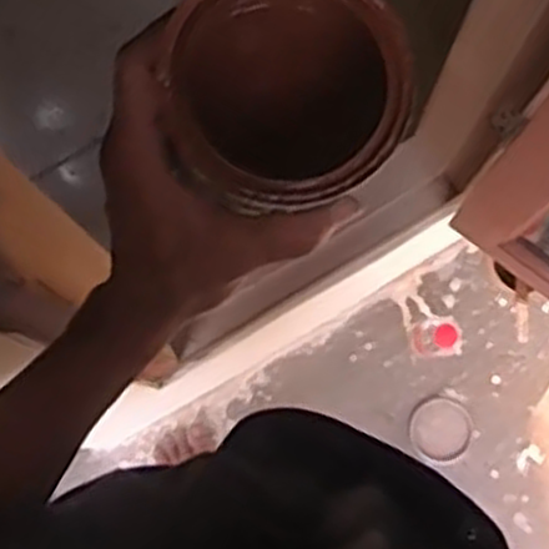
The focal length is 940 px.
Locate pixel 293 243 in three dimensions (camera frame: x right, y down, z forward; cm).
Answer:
(0.9, -1.4, 41.9)

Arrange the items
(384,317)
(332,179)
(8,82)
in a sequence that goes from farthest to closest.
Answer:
(8,82) → (384,317) → (332,179)

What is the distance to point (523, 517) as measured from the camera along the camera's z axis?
1.393 meters

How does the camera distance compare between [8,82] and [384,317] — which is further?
[8,82]

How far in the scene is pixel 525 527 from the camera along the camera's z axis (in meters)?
1.389

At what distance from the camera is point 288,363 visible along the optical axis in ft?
4.645

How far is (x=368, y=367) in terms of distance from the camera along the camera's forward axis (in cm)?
141.4

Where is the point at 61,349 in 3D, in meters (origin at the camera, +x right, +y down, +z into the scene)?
(-0.104, 0.036, 0.477)

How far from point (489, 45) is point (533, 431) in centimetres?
77.0

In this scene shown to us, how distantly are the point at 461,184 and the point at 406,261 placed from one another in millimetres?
337

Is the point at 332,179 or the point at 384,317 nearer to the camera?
the point at 332,179

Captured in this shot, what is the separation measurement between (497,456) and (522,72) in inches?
30.11

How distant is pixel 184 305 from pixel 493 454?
1056 mm

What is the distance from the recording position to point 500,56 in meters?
0.795

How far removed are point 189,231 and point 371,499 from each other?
0.205 metres

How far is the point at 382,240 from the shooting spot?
113.7 centimetres

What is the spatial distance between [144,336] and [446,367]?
3.309 ft

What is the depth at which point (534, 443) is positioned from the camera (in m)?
1.403

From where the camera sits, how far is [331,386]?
1.414m

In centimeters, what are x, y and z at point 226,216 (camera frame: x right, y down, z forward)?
(-2.1, -2.6, 42.2)

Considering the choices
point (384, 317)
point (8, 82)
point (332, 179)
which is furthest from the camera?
point (8, 82)

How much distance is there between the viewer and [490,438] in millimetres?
1404
